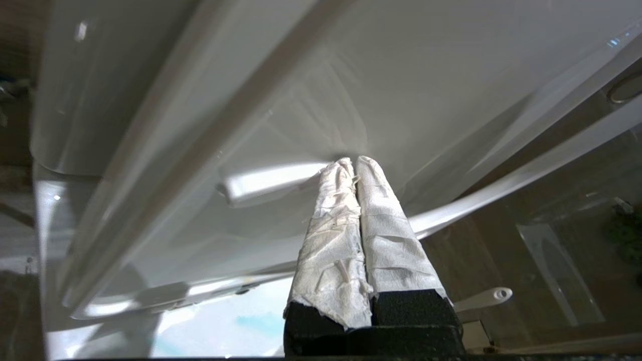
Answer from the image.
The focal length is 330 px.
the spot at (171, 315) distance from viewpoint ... 0.255 metres
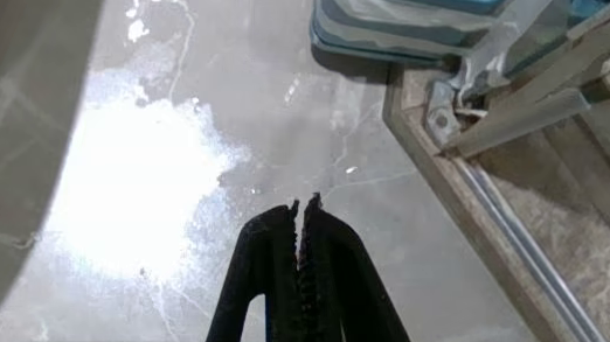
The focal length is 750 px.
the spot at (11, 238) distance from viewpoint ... 0.555 metres
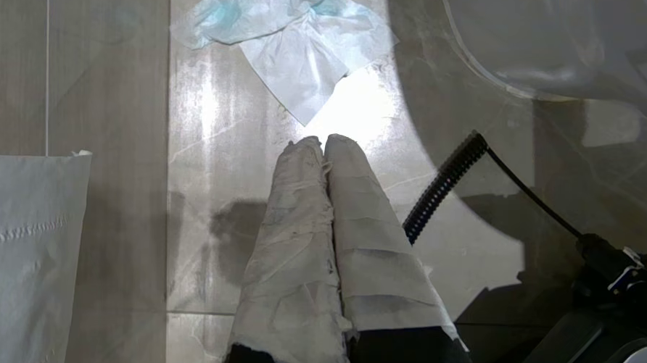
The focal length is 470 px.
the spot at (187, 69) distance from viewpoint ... 0.588 metres
